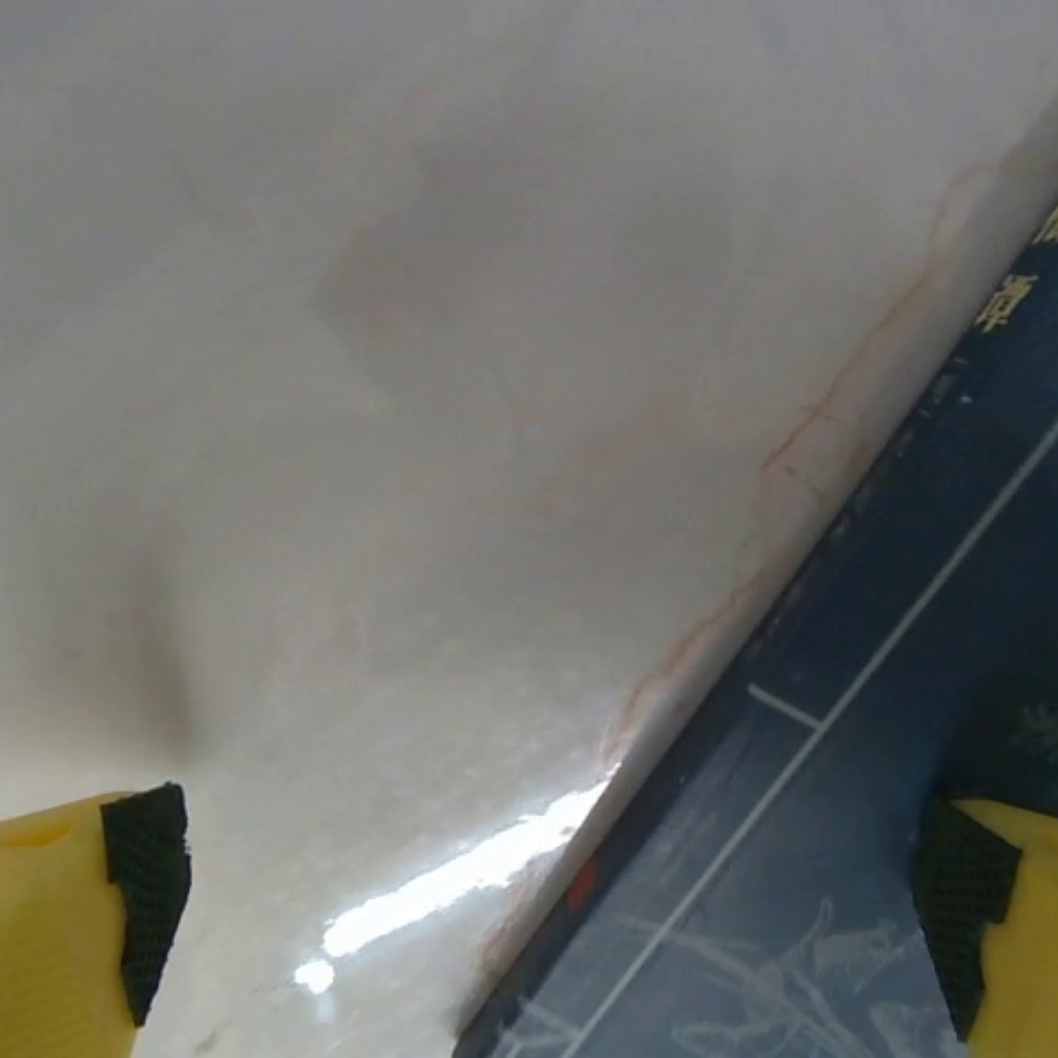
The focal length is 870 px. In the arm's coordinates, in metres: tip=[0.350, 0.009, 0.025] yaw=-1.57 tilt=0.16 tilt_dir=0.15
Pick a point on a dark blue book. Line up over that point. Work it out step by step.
Dark blue book: pixel (1006, 660)
Going straight down, the gripper lands at: (553, 799)
Offset right in the image: about 0.046 m
Offset up in the image: about 0.022 m
Image right, in the arm's axes = (cos(yaw), sin(yaw)) = (cos(-1.57), sin(-1.57)) = (0.001, -1.000)
Image up, in the arm's axes = (-sin(yaw), cos(yaw)) = (1.000, 0.001)
Move = offset right * image right + offset up * image up = 0.046 * (0.001, -1.000) + 0.022 * (1.000, 0.001) = (0.022, -0.046) m
Goal = tip + move = (0.350, 0.009) + (0.022, -0.046) = (0.372, -0.037) m
Length of the move = sqrt(0.022^2 + (-0.046)^2) = 0.051 m
Already lined up (within 0.02 m)? 0.051 >= 0.02, so no
